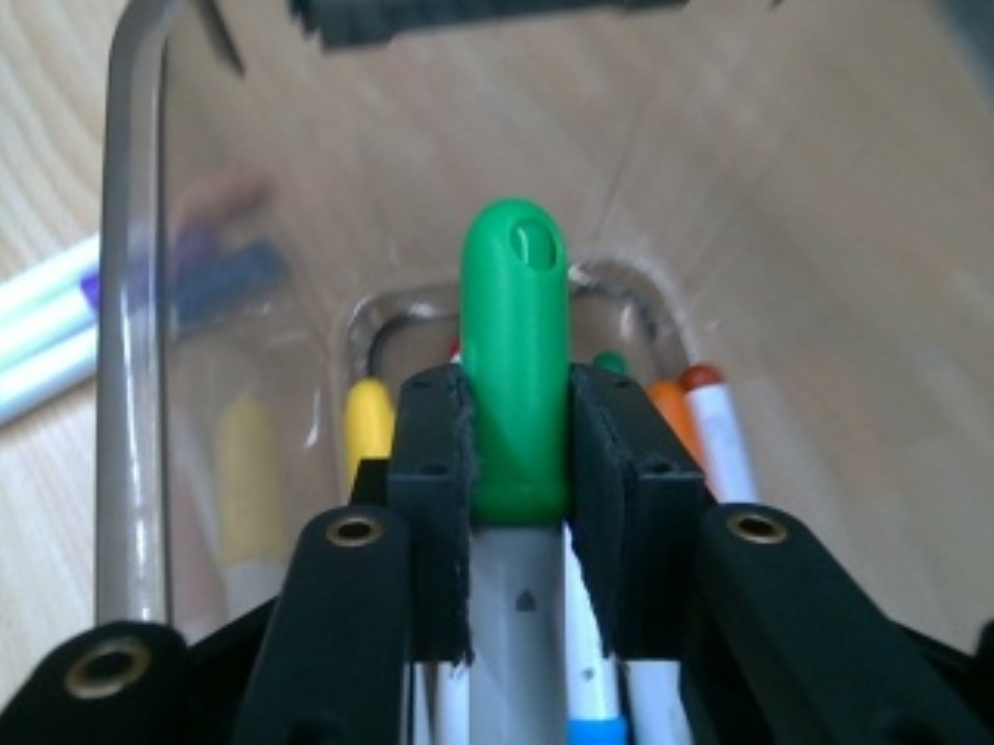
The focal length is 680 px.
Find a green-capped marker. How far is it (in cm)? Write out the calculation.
Position in the image: (510, 268)
Endpoints: (464, 361), (566, 361)
Apparent span = 566 − 464 = 102 px
True span ≈ 1.6 cm
Depth = focal length × true span / apparent span = 680 × 1.6 / 102 = 10.7 cm
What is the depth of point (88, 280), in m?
0.23
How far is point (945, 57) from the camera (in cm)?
12.9
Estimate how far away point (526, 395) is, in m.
0.10
